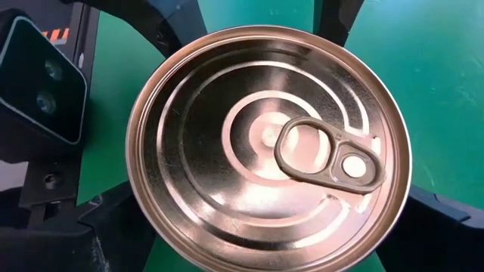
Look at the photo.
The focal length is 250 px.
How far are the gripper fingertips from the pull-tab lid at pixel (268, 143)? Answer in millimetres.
27 millimetres.
